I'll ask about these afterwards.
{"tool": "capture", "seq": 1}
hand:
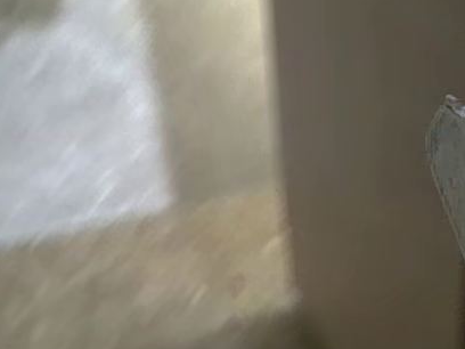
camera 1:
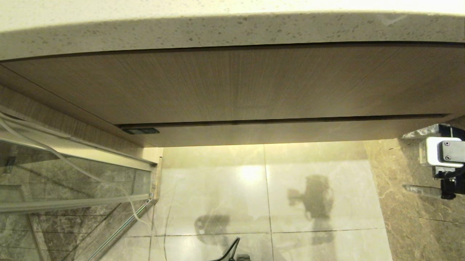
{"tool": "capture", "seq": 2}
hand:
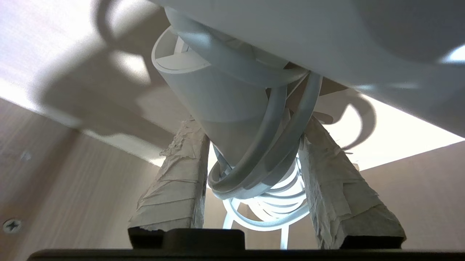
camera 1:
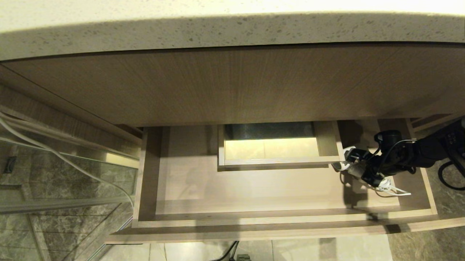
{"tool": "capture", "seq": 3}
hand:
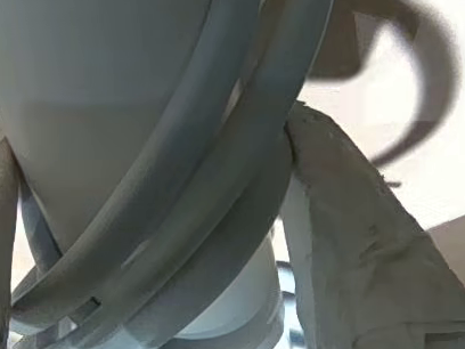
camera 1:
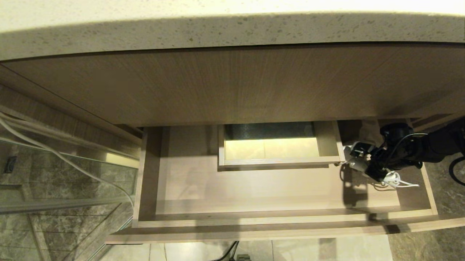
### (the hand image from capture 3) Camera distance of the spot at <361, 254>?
about 10.2 centimetres

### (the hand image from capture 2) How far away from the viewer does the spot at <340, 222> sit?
about 7.4 centimetres

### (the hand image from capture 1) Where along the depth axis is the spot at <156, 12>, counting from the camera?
about 76.1 centimetres

